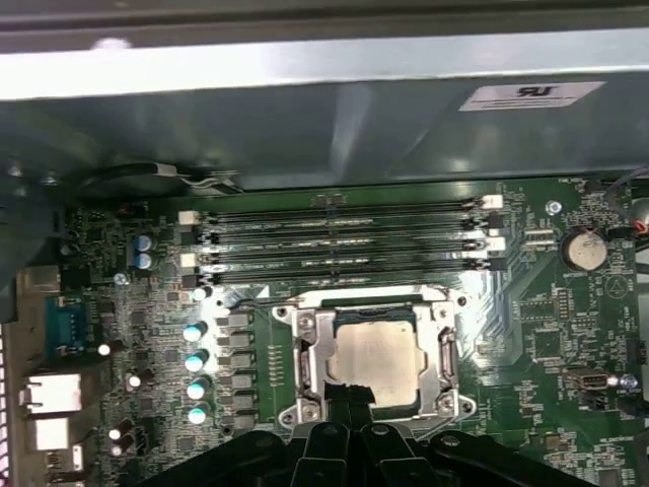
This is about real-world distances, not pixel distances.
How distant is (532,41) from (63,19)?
72mm

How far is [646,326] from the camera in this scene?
229 millimetres

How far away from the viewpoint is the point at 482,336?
0.214 metres

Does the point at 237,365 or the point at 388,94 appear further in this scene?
the point at 237,365

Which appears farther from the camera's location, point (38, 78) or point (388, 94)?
point (388, 94)

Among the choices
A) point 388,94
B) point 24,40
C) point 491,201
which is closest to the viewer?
point 24,40

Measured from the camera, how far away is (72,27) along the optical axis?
61 mm

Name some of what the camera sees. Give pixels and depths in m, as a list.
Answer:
- case wall (305, 113): 0.114 m
- dark metal-framed socket (305, 355): 0.207 m
- cpu (377, 363): 0.204 m

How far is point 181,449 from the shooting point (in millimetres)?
210

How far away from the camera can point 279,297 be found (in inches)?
8.34

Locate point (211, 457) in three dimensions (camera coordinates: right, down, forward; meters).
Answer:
(-0.027, 0.051, 0.097)

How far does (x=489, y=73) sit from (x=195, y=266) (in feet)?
0.532

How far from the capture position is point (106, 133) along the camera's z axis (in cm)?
12.3

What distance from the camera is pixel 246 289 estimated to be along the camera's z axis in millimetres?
212

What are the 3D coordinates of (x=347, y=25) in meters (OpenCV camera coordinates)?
(0.004, -0.035, 0.062)

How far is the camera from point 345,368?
0.670 feet

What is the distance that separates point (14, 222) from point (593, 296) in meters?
0.271

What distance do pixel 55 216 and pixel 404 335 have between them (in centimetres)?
16.9
